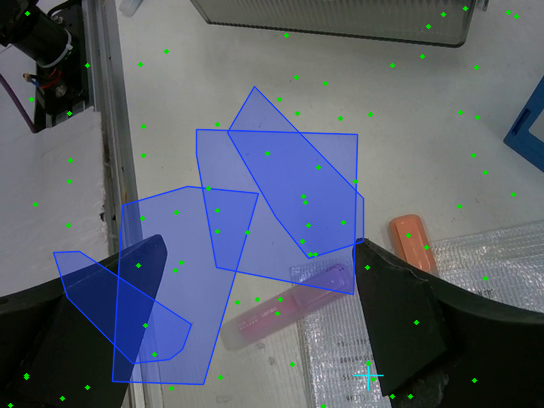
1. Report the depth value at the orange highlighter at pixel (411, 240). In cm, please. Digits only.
23.8
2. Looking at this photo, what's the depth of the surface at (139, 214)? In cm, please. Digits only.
36.0
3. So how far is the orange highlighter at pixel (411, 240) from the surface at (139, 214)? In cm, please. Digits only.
27.3
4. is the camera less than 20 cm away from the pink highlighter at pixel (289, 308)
No
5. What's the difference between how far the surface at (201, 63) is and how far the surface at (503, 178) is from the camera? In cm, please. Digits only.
14.7
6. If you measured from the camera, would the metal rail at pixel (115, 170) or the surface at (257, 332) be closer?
surface at (257, 332)
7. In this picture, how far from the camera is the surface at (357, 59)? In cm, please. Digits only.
32.2
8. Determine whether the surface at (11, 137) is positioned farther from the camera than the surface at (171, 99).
Yes
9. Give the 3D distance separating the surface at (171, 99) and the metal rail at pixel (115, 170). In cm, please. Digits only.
10.8
